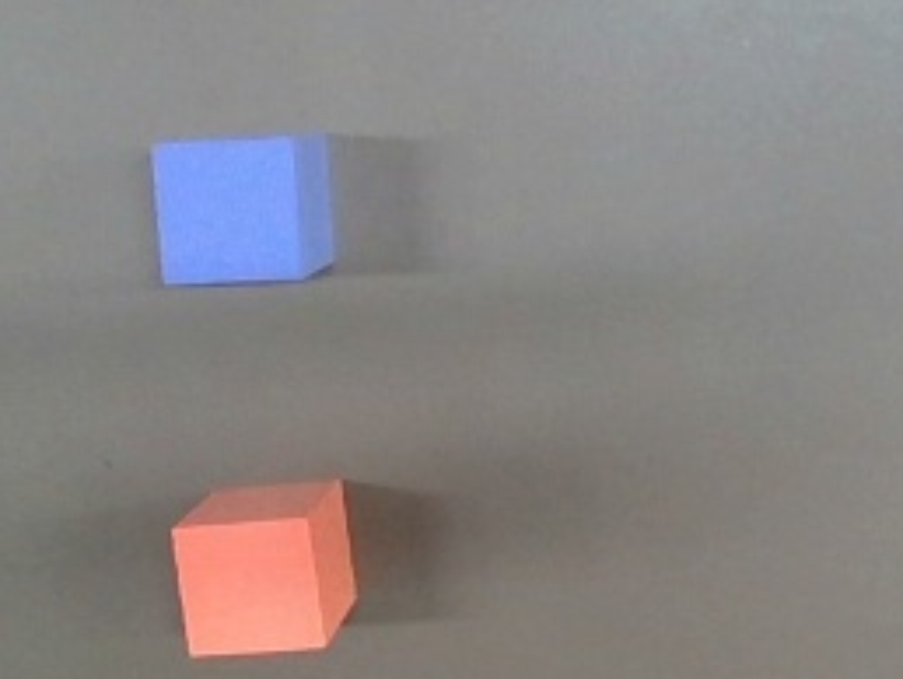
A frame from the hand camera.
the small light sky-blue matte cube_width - 7.1 cm.
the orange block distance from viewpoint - 59.0 cm.
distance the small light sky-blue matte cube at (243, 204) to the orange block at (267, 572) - 16.1 cm.
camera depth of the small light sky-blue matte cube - 56.1 cm.
